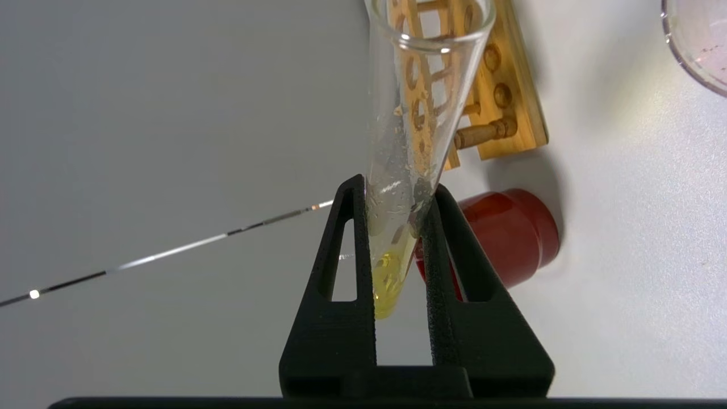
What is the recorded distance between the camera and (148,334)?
15.18 inches

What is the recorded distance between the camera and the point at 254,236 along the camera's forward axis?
41.9 centimetres

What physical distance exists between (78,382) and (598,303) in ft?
1.59

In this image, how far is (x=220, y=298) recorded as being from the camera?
1.331 ft

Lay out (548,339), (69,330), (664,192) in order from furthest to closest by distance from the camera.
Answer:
(69,330) → (548,339) → (664,192)

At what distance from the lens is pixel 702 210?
19.1 centimetres

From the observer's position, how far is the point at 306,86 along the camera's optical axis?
0.45 metres

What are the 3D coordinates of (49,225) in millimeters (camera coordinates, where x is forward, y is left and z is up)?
(364, 312, -24)

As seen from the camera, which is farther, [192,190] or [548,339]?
[192,190]

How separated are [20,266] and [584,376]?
1.747 feet

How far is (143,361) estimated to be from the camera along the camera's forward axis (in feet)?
1.26

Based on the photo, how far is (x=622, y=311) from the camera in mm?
254

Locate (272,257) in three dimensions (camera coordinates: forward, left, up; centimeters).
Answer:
(42.5, 10.1, -6.5)

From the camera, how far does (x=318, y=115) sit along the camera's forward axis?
0.45m

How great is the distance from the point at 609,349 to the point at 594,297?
4.1 centimetres

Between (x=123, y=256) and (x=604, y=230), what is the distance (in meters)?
0.44

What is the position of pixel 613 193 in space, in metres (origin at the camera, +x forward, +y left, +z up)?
(0.234, -0.163, 0.005)

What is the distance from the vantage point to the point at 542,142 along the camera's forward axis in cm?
26.9

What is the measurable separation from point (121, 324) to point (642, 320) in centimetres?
46.1

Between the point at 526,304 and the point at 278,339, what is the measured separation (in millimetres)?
271

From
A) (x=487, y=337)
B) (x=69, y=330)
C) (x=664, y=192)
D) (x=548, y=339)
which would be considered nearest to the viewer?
(x=487, y=337)

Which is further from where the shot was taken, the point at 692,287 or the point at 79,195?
the point at 79,195
